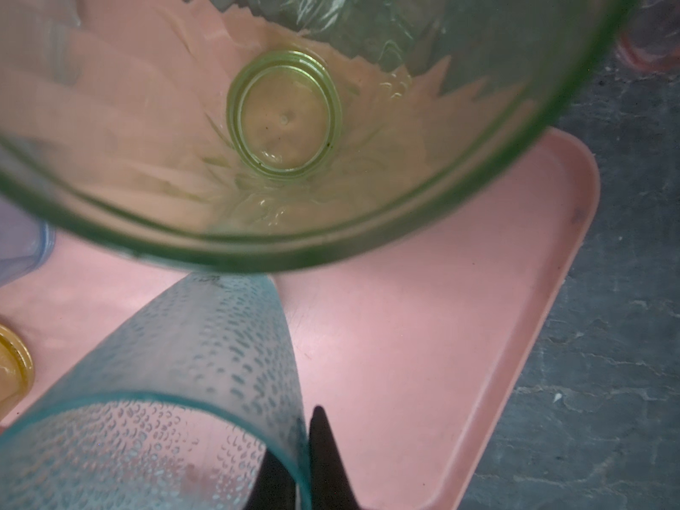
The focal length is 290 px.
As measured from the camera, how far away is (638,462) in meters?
0.248

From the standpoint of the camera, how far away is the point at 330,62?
0.153 meters

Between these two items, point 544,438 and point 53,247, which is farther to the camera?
point 544,438

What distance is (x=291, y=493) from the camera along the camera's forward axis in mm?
62

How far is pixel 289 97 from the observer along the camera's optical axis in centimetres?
15.3

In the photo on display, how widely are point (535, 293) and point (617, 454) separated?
5.95 inches

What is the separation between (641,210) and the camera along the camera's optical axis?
0.203 m

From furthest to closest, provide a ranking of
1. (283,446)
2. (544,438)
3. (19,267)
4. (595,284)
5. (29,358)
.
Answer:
(544,438) → (595,284) → (29,358) → (19,267) → (283,446)

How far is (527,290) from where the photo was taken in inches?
7.81

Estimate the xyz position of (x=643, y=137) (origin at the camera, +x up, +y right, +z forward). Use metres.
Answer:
(0.064, 0.175, 0.193)

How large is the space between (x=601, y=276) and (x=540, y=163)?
0.281 feet

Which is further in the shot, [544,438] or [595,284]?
[544,438]

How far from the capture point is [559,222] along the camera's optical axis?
0.191 meters

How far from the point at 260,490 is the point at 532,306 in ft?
0.639

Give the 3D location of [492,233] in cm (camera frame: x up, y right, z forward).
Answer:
(1.2, 9.1, 18.8)

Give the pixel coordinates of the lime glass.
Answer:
(284, 111)

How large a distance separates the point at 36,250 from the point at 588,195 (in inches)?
12.16

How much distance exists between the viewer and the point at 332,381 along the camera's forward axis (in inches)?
7.59
